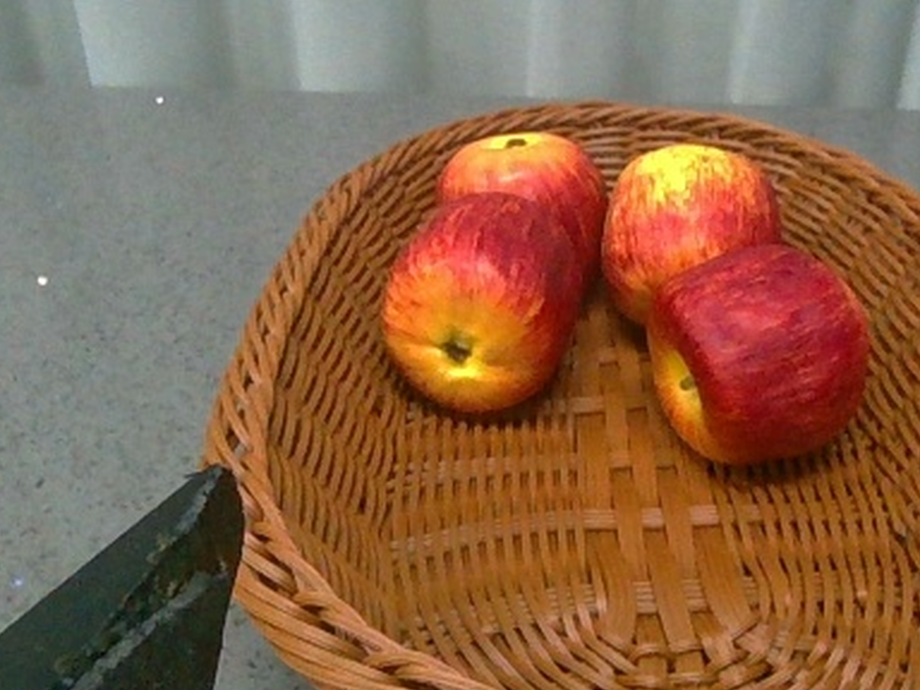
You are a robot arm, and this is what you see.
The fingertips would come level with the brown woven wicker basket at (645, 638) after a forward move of 4 in.
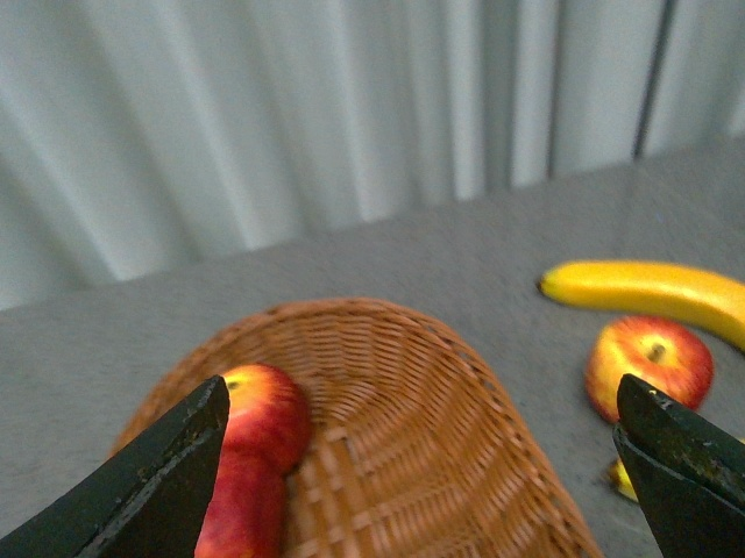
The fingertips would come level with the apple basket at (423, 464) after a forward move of 5 in.
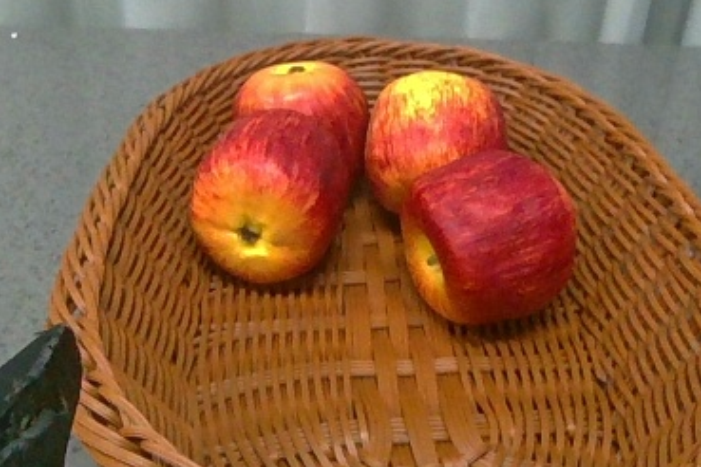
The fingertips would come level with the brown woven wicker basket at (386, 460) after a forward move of 4 in.
